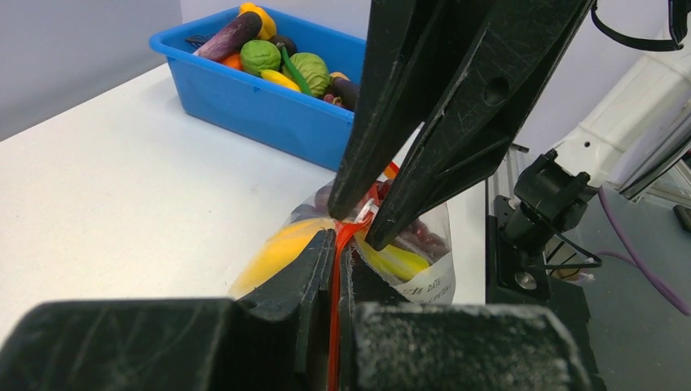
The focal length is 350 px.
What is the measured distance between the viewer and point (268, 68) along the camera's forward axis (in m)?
0.607

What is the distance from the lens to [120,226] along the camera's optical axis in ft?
1.390

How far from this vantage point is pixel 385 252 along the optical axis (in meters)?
0.165

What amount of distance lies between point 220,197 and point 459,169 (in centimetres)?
40.4

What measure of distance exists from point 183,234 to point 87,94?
15.48 inches

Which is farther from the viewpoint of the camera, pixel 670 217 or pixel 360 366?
pixel 670 217

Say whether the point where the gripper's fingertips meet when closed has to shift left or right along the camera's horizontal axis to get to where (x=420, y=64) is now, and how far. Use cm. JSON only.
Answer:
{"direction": "right", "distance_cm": 3.3}

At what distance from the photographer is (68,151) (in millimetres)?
496

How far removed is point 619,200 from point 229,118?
749mm

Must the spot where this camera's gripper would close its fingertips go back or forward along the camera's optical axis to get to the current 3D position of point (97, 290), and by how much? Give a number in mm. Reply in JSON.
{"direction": "forward", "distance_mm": 213}

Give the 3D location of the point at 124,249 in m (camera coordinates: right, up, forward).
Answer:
(-0.260, -0.057, 0.402)

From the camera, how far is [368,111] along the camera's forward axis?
14.5 cm

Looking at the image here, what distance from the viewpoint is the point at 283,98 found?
498 mm

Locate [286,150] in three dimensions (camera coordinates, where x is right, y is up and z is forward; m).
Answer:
(-0.105, 0.081, 0.581)

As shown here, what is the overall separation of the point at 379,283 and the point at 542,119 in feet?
2.501

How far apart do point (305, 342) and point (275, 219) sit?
42.9 centimetres

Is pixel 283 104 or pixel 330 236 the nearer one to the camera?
pixel 330 236

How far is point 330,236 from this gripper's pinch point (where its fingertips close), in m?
0.015

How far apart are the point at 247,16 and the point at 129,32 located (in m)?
0.243

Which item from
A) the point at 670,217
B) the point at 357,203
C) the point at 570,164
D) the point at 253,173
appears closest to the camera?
the point at 357,203

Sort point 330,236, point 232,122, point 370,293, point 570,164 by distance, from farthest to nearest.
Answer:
point 232,122 → point 570,164 → point 330,236 → point 370,293

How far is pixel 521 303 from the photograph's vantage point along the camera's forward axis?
0.453 metres

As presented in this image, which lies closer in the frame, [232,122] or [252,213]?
[252,213]

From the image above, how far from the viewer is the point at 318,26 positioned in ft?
2.271

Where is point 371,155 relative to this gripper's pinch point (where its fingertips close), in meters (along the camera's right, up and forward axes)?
(0.014, 0.035, 0.001)

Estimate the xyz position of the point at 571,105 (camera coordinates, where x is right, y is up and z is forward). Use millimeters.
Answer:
(435, 185, 688)

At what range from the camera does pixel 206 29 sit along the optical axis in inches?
24.16
